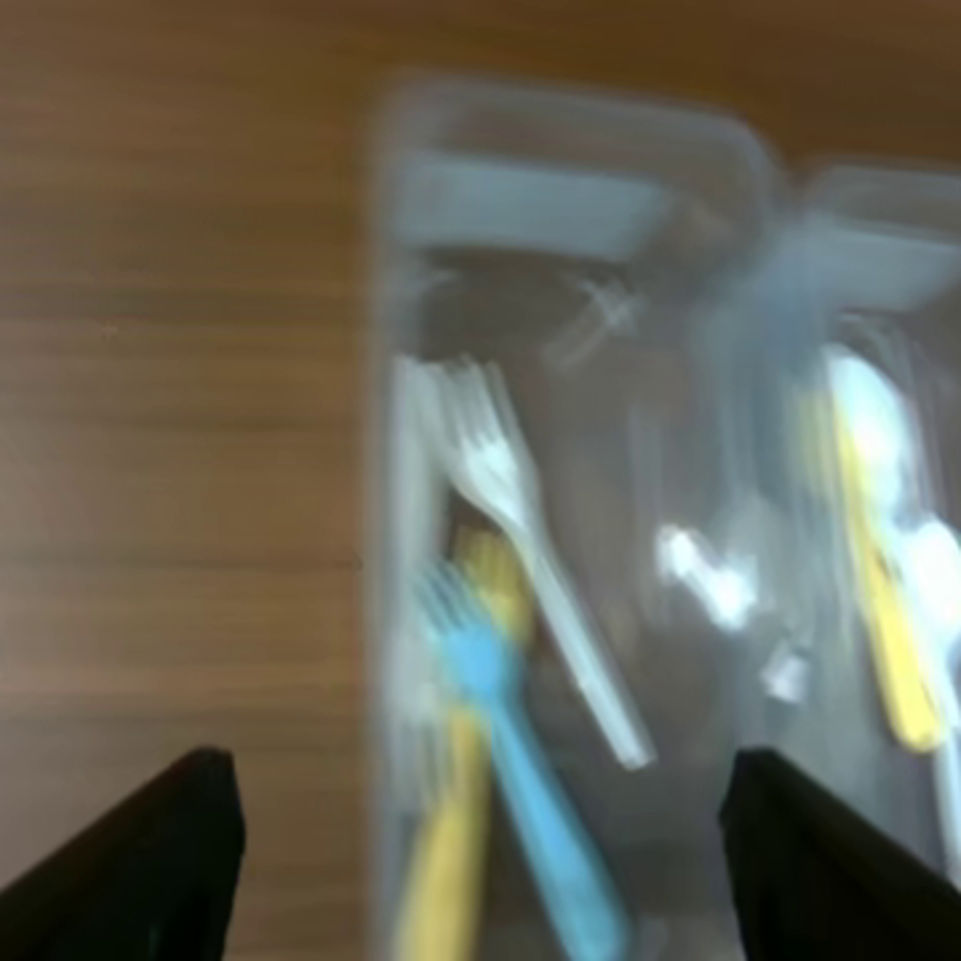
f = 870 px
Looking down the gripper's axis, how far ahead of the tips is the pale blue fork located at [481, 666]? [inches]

7.8

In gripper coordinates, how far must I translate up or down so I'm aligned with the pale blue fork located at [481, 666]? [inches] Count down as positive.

5.4

